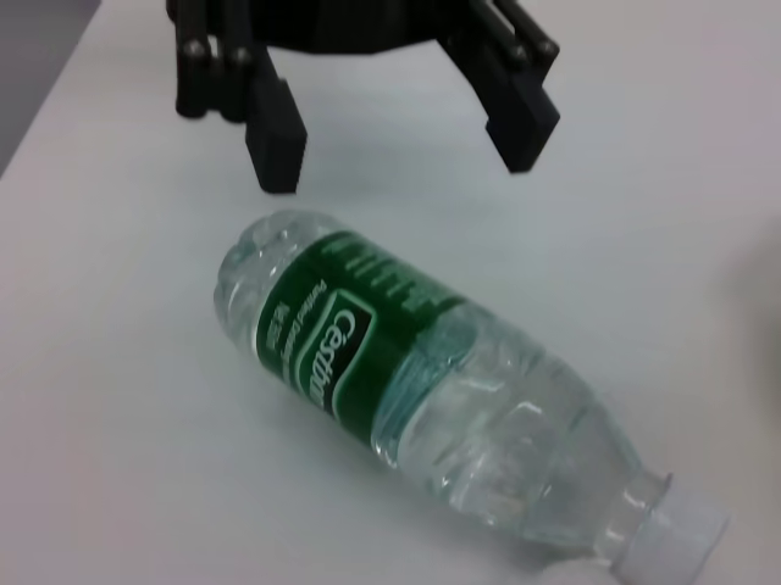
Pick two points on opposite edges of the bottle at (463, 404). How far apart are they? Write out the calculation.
Physical size ≈ 17.7 cm
Endpoints: (230, 249), (701, 563)
Apparent size = √((701 - 230)² + (563 - 249)²) = 566 px
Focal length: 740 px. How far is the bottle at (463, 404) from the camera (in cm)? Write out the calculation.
Depth = focal length · physical size / apparent size = 740 · 17.7 / 566 = 23.1 cm
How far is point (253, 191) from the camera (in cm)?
37.2
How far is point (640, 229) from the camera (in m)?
0.361
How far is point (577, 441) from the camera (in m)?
0.213
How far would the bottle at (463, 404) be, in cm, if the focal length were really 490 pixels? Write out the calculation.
Depth = focal length · physical size / apparent size = 490 · 17.7 / 566 = 15.3 cm
